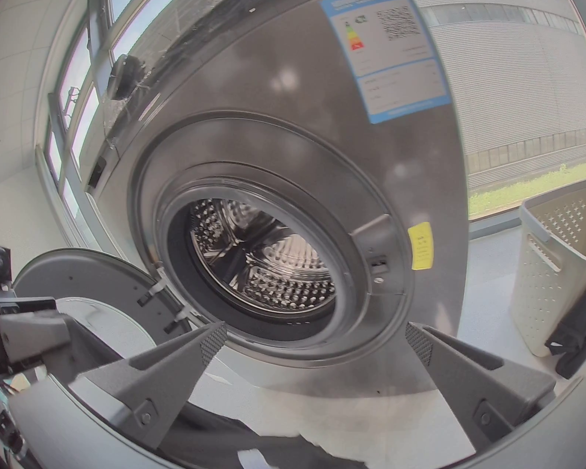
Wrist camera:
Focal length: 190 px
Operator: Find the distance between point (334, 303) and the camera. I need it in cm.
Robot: 32.8 centimetres
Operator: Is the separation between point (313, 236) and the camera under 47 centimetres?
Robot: yes
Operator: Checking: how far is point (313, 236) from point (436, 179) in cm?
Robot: 12.8 centimetres
